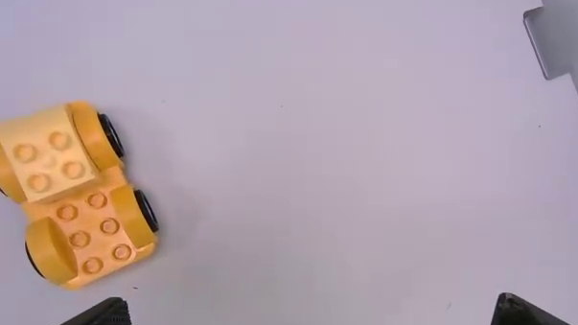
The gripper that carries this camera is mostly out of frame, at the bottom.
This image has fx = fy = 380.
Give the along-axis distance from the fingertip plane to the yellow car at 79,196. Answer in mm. 108 mm
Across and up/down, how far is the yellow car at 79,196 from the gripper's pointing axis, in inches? 4.9 in to the left / 0.9 in down
